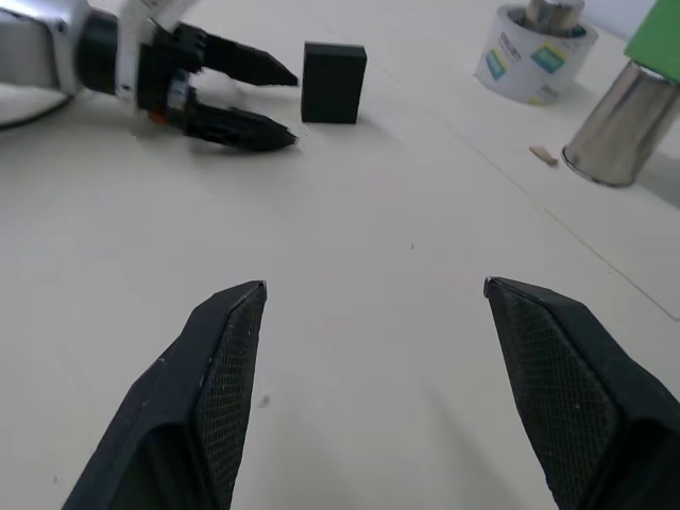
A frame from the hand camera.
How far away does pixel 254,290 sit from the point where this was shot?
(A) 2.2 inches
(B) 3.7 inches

B

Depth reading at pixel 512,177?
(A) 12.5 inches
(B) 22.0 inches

A

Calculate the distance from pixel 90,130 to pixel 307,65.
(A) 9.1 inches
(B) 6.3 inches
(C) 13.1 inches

B

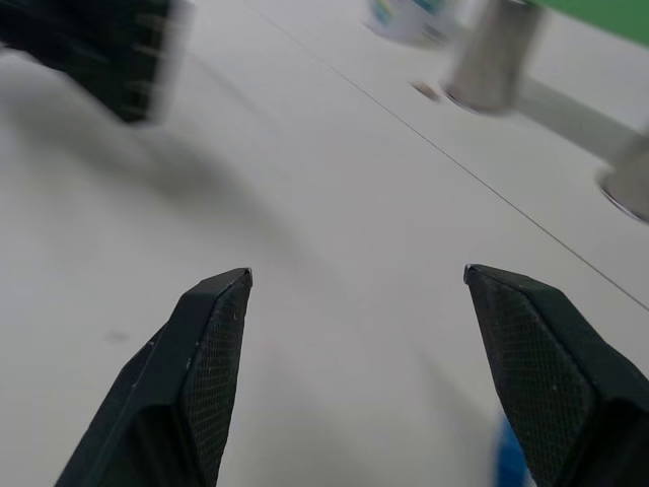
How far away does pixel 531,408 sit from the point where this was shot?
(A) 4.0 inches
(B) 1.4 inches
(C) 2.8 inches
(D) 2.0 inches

C

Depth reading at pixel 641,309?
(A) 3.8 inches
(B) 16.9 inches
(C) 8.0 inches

C

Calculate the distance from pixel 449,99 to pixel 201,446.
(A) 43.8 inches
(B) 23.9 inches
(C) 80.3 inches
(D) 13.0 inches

D

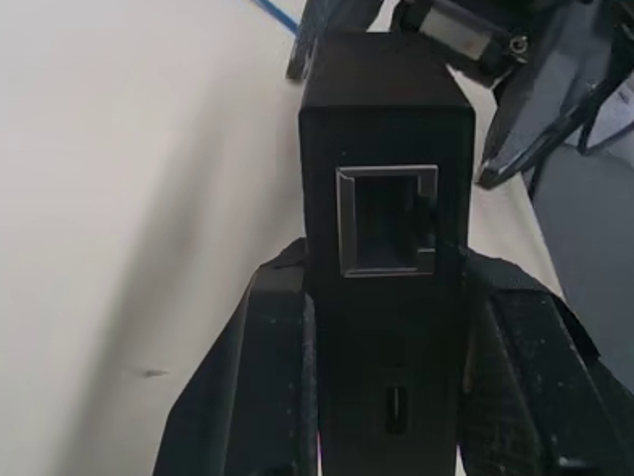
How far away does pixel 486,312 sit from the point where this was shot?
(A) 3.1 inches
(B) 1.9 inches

A

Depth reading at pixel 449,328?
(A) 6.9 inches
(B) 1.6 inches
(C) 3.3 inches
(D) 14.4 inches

C

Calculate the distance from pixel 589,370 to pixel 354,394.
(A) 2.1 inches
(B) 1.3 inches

B

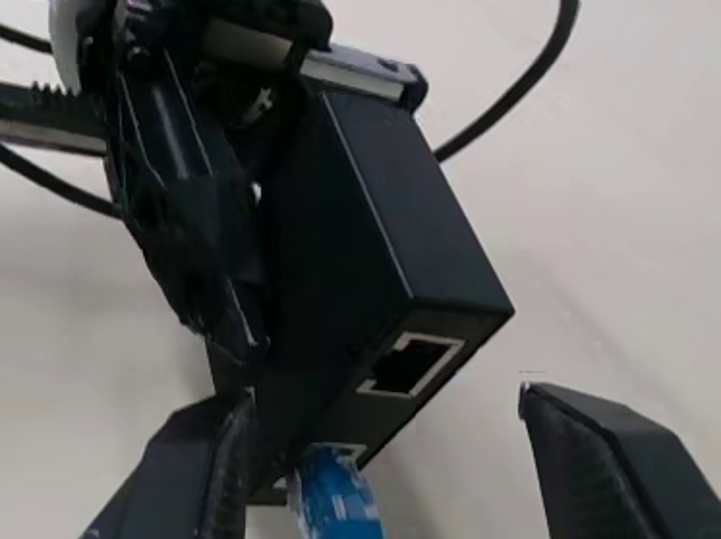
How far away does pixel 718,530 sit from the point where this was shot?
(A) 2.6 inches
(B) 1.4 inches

A

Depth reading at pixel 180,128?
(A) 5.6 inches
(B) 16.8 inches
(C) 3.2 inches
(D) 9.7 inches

A

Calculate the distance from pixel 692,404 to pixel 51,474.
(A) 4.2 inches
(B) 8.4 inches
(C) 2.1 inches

B

